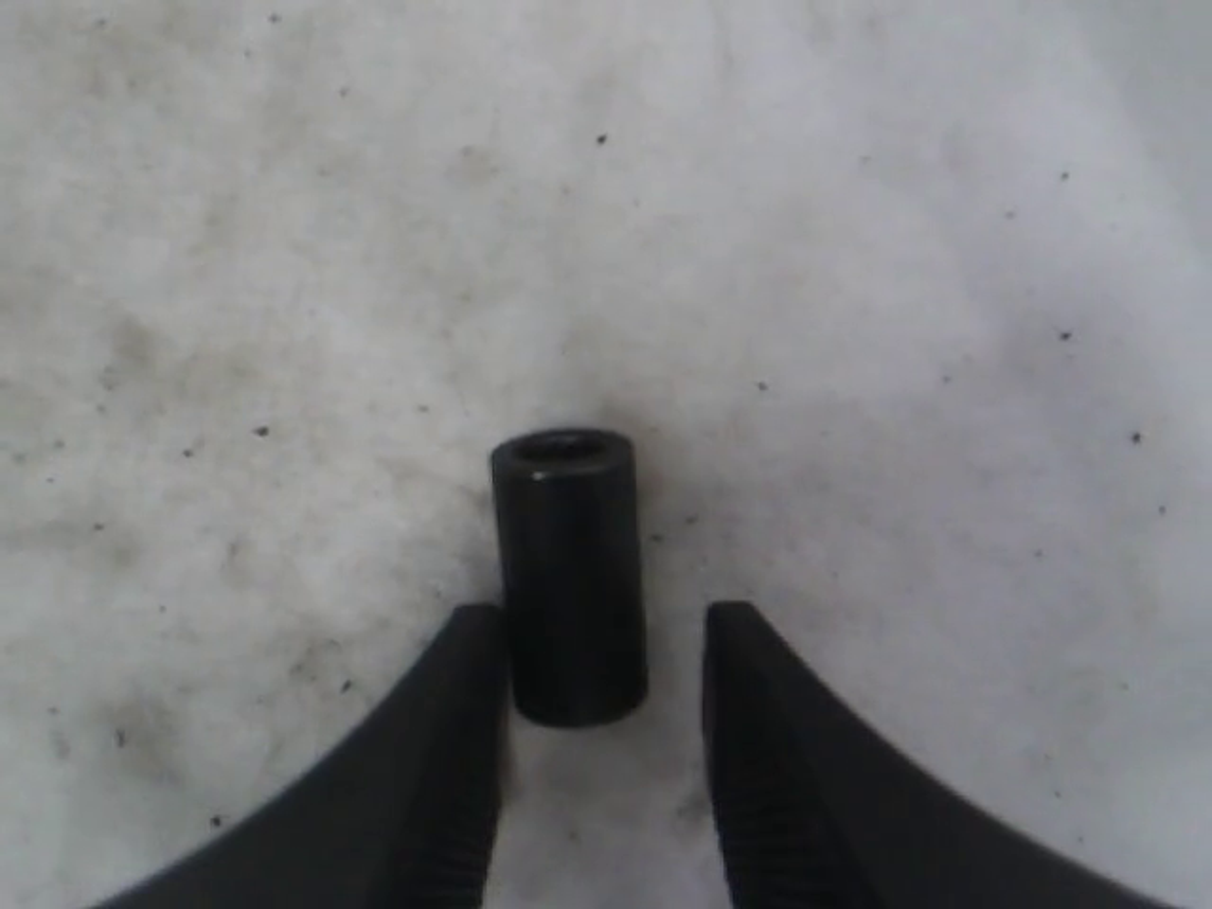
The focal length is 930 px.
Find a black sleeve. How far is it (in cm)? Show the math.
Location: (567, 574)
Opposite edges: (561, 428), (579, 727)
Size in the image = sqrt((579 - 561)^2 + (727 - 428)^2) = 300 px
Physical size ≈ 3.7 cm
Depth = focal length * physical size / size in the image = 930 * 3.7 / 300 = 11.5 cm
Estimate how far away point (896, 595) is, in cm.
13.3
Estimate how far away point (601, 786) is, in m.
0.136
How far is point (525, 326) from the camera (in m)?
0.119
